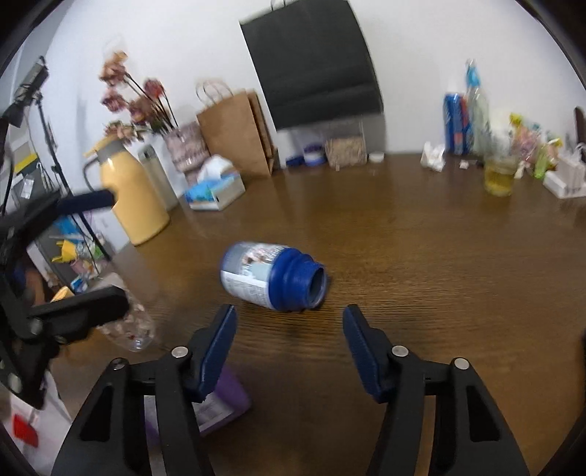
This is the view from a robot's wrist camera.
Let me know the depth of pixel (410, 323). [centimeters] Use a full sentence.
Answer:
The range from the camera to pixel (410, 323) is 17.2 cm.
Which of pixel (102, 232) and the wooden counter at (421, 256) is at the front, depth-wise? Use a full sentence.
Answer:
Measured from the camera, the closer of pixel (102, 232) and the wooden counter at (421, 256) is the wooden counter at (421, 256).
Pixel (226, 256) — depth, in centimeters? Use a full sentence.
Answer:
Looking through the camera, pixel (226, 256) is about 22.9 cm away.
For this image, is the camera closer to pixel (398, 221) or not, when compared with pixel (238, 280)? (yes/no)
Answer:
No
What's the length of the vector from the wooden counter at (421, 256) to pixel (401, 210), in centimeters? Tell me briefly.
Answer:
Straight-line distance, the wooden counter at (421, 256) to pixel (401, 210): 10.7 cm.
depth check: pixel (401, 210) beyond pixel (425, 276)? (yes/no)
Answer:
Yes
